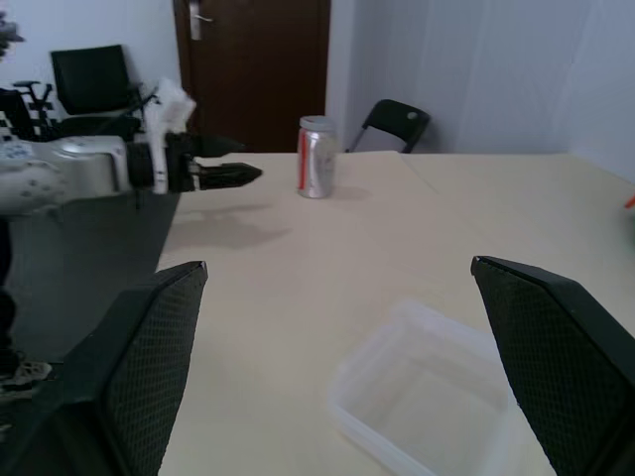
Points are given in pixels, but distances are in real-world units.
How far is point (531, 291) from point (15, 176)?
0.423 metres

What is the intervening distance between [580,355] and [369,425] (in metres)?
0.218

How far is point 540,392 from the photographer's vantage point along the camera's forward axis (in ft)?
0.243

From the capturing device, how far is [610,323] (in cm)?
6.5

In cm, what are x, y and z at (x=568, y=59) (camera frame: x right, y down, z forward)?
(55.0, -37.4, 83.1)

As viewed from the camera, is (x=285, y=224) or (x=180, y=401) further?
(x=285, y=224)

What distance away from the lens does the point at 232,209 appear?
1.692 ft

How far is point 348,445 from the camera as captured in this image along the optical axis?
241mm

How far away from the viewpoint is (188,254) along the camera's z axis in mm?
416

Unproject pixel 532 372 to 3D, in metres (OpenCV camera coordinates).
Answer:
(0.044, 0.028, 0.077)

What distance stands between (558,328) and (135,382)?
0.242ft

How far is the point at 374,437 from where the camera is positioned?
24.1 centimetres

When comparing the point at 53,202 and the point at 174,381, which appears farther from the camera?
the point at 53,202

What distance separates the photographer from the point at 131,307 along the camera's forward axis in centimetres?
7.1

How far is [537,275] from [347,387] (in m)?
0.229

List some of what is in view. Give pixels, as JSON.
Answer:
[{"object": "black chair", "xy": [392, 120]}]

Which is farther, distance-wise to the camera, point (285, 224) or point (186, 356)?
point (285, 224)

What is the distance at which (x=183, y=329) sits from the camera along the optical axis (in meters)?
0.085
